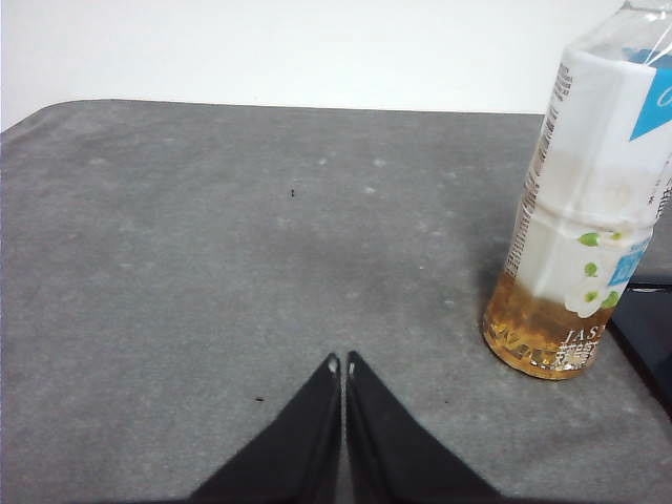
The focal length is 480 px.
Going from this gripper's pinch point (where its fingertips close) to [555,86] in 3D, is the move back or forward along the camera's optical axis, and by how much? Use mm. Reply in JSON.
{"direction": "forward", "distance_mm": 74}

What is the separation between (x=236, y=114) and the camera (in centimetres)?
63.3

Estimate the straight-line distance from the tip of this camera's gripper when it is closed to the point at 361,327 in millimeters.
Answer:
183

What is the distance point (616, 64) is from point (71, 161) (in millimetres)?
489

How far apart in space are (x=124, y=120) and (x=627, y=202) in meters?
0.575

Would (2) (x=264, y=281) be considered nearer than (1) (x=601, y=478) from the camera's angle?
No

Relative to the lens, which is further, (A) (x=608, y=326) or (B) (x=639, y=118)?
(A) (x=608, y=326)

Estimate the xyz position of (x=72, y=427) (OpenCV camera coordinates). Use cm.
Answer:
(-13.3, 8.6, 23.6)

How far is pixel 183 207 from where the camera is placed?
0.422m

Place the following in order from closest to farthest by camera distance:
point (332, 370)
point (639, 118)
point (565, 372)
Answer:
point (332, 370) → point (639, 118) → point (565, 372)

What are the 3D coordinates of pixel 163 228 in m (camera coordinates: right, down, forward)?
(-0.148, -0.020, 0.392)

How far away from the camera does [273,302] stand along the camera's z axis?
321 mm

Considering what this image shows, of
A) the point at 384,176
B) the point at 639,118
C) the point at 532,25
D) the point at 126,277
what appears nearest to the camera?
the point at 639,118

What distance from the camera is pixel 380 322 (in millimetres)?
309

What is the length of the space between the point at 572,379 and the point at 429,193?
0.776 ft

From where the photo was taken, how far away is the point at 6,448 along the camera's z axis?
0.735 ft

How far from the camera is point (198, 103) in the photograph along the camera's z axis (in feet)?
2.167

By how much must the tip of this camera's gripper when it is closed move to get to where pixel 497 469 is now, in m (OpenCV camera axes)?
(0.071, 0.073, 0.104)

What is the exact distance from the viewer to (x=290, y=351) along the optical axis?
28.5 cm

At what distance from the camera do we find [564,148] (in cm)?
20.0

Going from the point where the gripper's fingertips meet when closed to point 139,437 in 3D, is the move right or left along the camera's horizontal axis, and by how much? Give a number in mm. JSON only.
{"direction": "left", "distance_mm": 101}

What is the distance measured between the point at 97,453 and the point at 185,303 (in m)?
0.110

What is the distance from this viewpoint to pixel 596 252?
219 millimetres

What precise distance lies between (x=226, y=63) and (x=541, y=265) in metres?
0.539

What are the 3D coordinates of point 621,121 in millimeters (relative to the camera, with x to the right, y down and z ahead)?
(108, -51, 187)

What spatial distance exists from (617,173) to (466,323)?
142 mm
